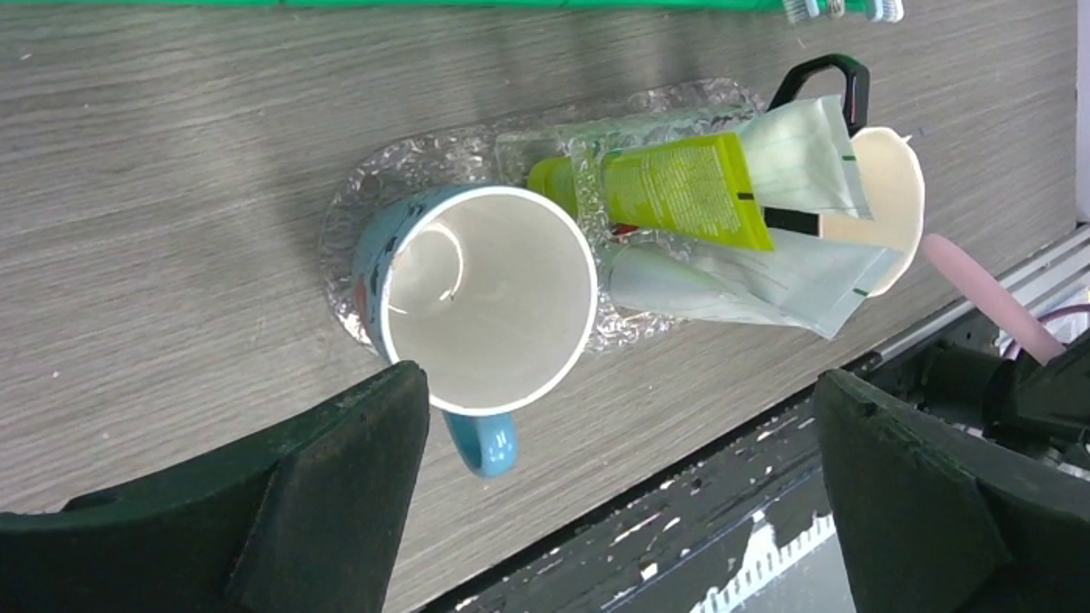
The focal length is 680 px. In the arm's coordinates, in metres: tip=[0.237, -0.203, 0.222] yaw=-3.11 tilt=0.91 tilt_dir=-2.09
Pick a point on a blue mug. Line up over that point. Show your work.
Blue mug: pixel (476, 279)
Going straight down, the gripper lands at: (380, 283)
Error right in the picture: about 0.038 m
Error up in the picture: about 0.002 m
Picture right, in the arm's axes = (cos(yaw), sin(yaw)) = (cos(-3.11), sin(-3.11)) = (-1.000, -0.032)
Picture up, in the arm's axes = (-sin(yaw), cos(yaw)) = (0.032, -1.000)
Move = error right * picture right + error up * picture up = 0.038 * (-1.000, -0.032) + 0.002 * (0.032, -1.000) = (-0.038, -0.003) m
New position = tip + move = (0.237, -0.203) + (-0.038, -0.003) = (0.199, -0.206) m
Length of the move = sqrt((-0.038)^2 + (-0.003)^2) = 0.038 m
Lined up before moving (within 0.02 m)? 0.038 >= 0.02, so no
